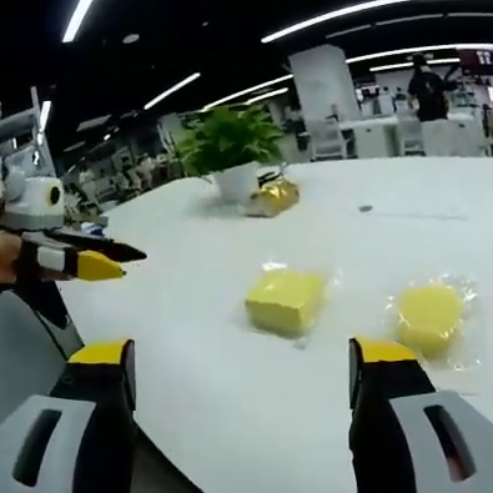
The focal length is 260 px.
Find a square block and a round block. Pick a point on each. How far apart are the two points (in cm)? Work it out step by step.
Square block: at (283, 300), depth ~ 30.6 cm
Round block: at (427, 317), depth ~ 20.4 cm
Offset in the image plane ~ 13.5 cm
Depth offset = 30.6 - 20.4 = 10.2 cm
Straight-line distance = sqrt(offset in the image plane**2 + depth offset**2) = sqrt(13.5**2 + 10.2**2) = 16.9 cm
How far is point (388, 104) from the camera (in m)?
4.338
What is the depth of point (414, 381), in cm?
6.3
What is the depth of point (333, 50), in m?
4.348
